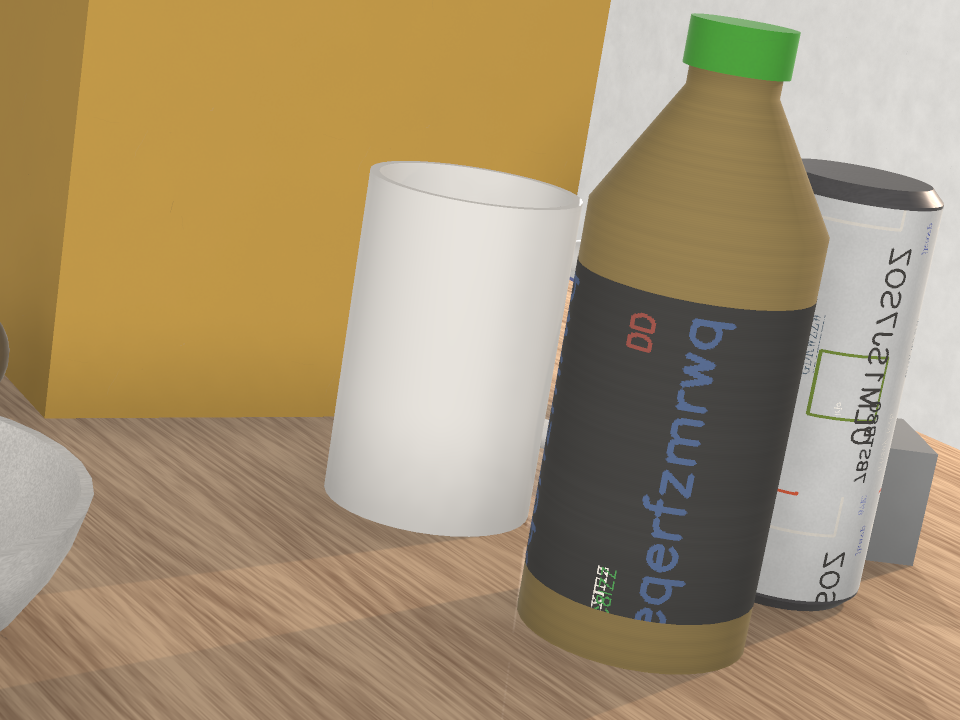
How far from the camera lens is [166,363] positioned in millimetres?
686

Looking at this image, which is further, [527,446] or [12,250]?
[12,250]

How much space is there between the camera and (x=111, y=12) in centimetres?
63.9

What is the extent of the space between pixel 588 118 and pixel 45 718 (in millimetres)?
362

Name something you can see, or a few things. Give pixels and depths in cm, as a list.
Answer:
- bottle (679, 371): 51.8 cm

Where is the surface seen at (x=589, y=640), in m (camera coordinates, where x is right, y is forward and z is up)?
(0.030, 0.542, -0.078)

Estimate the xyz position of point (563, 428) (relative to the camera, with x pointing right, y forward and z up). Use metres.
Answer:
(0.023, 0.543, -0.019)

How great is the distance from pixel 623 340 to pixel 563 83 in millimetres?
230

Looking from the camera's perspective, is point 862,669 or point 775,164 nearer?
point 775,164

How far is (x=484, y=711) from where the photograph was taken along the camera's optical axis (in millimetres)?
500

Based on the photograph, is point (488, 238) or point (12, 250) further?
point (12, 250)

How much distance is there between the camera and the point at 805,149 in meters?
4.63

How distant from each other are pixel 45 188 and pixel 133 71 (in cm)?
5.5

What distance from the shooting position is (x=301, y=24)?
2.206 ft

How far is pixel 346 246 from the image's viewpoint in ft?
2.32

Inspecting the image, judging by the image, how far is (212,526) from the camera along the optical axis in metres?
0.60

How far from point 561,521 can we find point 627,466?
2.8 cm

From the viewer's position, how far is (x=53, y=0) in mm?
666
